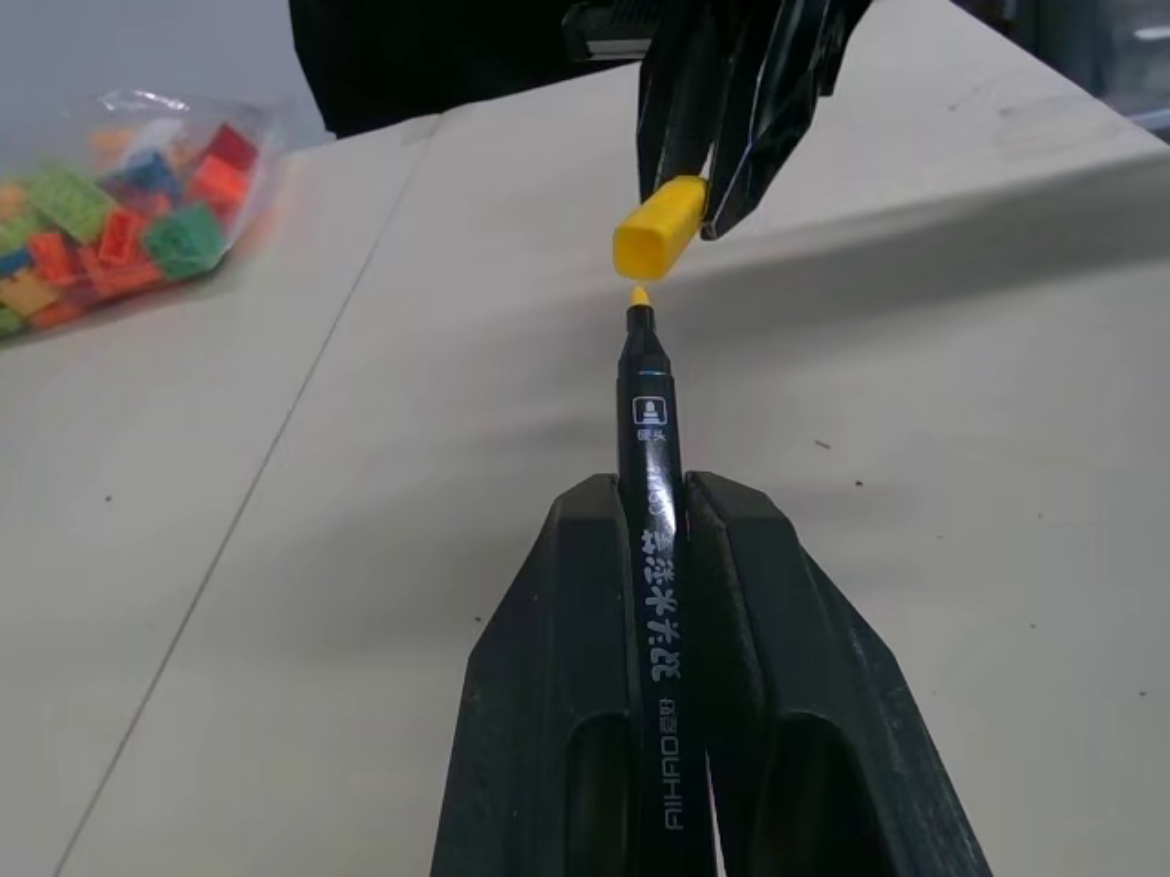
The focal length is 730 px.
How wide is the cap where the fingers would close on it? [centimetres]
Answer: 1.2 cm
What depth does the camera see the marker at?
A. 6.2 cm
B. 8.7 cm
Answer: B.
